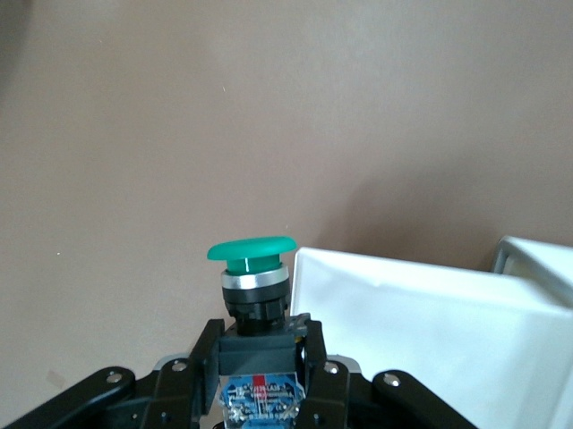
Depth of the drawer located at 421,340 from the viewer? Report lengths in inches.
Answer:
10.8
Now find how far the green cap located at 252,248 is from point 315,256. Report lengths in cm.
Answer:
16.6
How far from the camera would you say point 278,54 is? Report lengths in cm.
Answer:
35.8
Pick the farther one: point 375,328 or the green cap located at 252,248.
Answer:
point 375,328
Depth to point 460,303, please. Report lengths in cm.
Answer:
26.0
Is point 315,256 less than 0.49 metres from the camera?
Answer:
Yes
